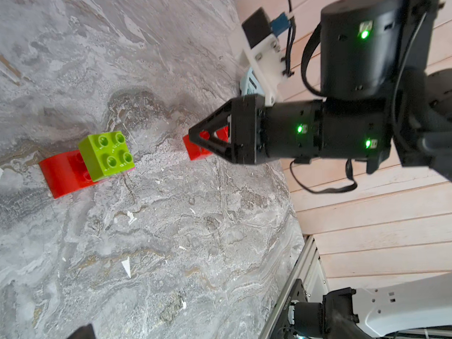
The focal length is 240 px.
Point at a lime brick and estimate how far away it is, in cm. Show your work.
Position in the image: (107, 157)
Edges: (84, 161), (126, 146)
Size in pixels = sqrt((126 - 84)^2 + (161 - 146)^2) = 45 px
True size ≈ 3.5 cm
Distance = focal length * true size / size in pixels = 240 * 3.5 / 45 = 18.7 cm
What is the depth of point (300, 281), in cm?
58.6
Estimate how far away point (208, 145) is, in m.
0.299
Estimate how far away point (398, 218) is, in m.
0.639
